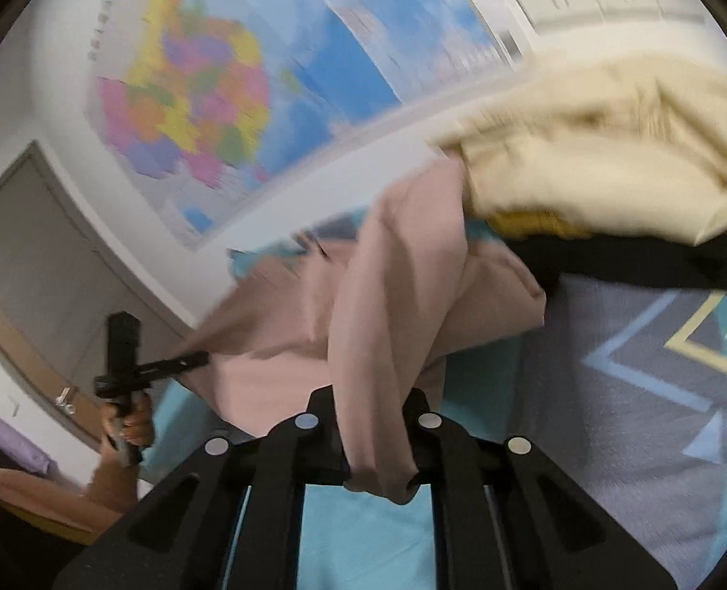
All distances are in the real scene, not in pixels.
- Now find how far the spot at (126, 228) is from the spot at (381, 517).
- 1381 mm
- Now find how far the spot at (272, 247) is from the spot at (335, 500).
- 514 mm
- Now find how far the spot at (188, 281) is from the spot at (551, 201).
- 1219 mm
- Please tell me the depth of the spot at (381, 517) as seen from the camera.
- 160 mm
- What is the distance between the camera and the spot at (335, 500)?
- 186 mm
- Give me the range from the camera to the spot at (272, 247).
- 595 mm
